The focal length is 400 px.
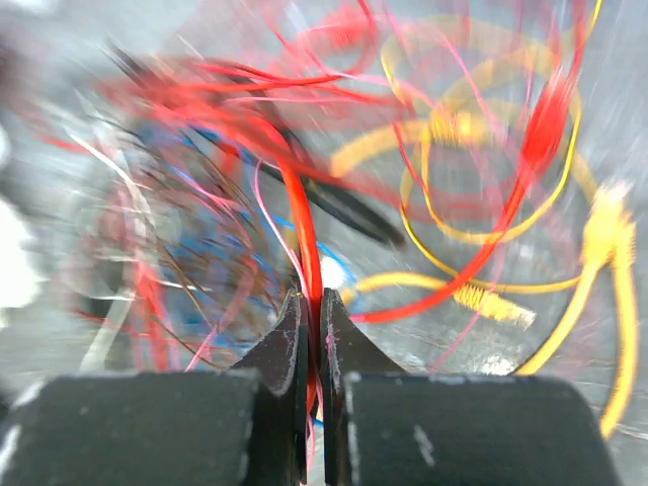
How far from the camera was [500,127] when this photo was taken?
24.6 cm

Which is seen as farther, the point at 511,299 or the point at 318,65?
the point at 318,65

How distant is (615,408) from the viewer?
0.206m

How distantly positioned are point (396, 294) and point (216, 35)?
0.841 feet

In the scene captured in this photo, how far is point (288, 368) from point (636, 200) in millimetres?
236

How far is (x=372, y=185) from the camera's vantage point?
0.265 m

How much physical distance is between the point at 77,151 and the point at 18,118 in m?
0.091

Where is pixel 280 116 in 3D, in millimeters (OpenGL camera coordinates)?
(-31, 95, -294)

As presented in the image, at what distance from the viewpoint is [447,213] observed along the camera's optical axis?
0.814 feet

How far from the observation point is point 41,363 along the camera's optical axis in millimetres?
326

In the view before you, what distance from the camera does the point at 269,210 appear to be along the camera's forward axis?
27.9 centimetres

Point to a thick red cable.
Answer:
[302, 228]

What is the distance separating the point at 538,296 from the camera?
226 mm

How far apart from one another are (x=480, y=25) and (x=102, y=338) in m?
0.360

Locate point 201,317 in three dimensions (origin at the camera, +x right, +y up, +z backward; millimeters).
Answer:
(-86, -53, -284)

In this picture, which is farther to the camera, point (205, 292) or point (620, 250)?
point (205, 292)

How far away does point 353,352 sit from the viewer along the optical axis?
3.43 inches

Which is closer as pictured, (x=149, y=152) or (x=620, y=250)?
(x=620, y=250)
